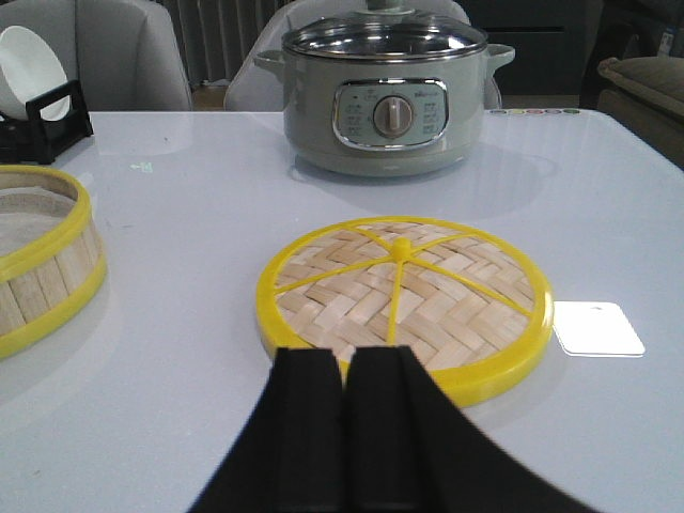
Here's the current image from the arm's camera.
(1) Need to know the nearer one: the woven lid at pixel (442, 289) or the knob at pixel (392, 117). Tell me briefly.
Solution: The woven lid.
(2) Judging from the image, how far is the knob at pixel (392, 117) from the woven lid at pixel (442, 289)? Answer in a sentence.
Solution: I get 23.8 centimeters.
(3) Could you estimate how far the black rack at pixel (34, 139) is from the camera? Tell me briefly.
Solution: About 66.0 centimeters.
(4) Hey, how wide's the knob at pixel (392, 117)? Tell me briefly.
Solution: About 4.0 centimeters.
